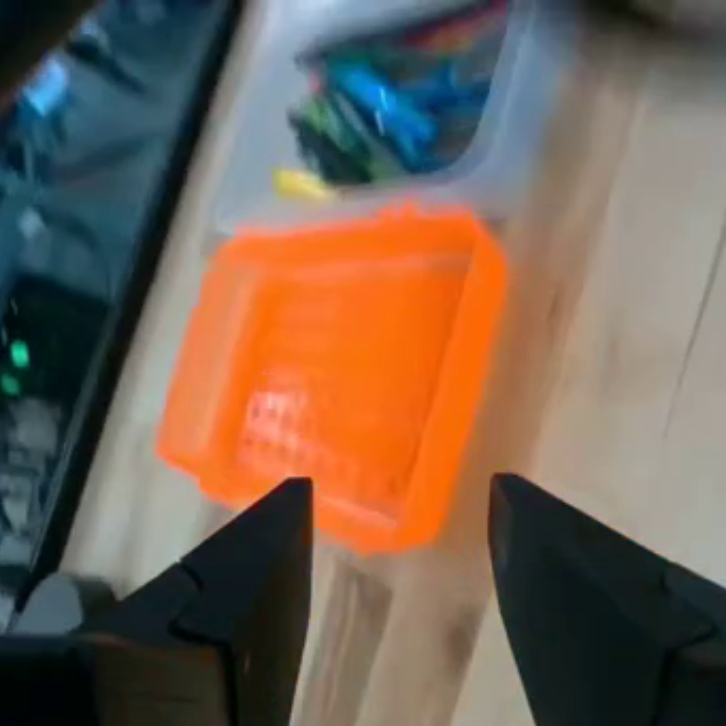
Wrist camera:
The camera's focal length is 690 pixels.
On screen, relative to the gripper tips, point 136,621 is lower.
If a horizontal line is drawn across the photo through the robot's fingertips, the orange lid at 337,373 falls above it.
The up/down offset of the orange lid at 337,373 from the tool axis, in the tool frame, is 5.3 centimetres down.
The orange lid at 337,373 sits 23.3 centimetres from the gripper's fingertips.
